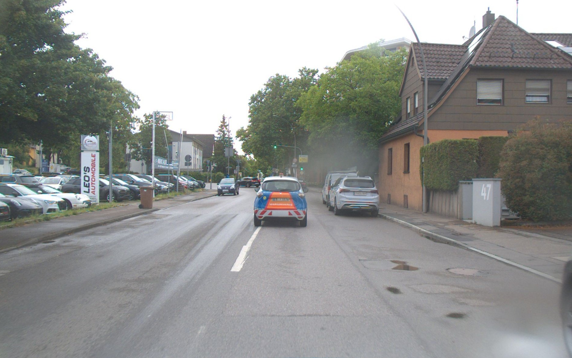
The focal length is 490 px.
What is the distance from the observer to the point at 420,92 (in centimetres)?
2575

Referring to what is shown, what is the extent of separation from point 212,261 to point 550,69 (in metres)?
20.1

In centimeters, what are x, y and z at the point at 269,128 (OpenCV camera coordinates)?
(-240, -712, 7223)

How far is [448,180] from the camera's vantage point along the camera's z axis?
1867 cm

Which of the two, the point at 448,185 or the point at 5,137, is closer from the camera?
the point at 5,137

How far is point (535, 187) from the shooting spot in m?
15.3

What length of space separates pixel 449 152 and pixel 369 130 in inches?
571

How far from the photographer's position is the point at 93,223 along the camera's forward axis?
1632 centimetres

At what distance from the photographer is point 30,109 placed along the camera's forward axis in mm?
12148

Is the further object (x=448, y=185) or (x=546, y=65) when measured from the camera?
(x=546, y=65)

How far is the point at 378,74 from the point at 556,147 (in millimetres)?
16434

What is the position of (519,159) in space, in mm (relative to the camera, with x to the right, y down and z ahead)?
(7498, -593, 15702)

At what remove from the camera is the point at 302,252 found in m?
10.1

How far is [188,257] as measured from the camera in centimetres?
968

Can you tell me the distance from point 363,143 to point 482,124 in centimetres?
957

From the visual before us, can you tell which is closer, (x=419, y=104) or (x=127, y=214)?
(x=127, y=214)

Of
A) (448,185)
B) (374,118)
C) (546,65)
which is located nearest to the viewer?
(448,185)

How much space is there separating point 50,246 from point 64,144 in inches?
113

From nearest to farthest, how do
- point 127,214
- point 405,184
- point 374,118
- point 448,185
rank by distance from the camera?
1. point 448,185
2. point 127,214
3. point 405,184
4. point 374,118

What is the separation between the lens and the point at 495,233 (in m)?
13.6

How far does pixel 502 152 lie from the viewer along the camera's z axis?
54.2 feet

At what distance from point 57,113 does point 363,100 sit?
2086cm

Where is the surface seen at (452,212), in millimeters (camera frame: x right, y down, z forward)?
(6579, 1268, 19375)
